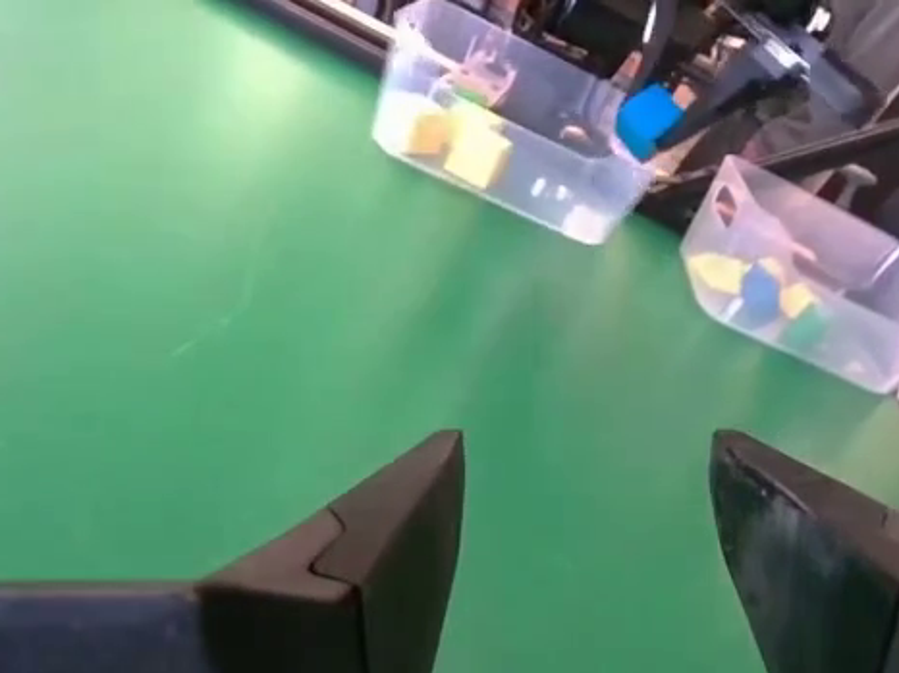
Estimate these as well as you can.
is the yellow block seen at (479, 155) narrow enough for a gripper opening of 2 centimeters?
A. Yes B. No
-> B
in this photo, which way does the yellow block seen at (479, 155) have to slide to end up at the blue block seen at (651, 112): right or left?
A. left B. right
-> B
Going by the image alone, is the blue block seen at (651, 112) on the right or the left of the yellow cube seen at (795, 296)?
A. left B. right
-> A
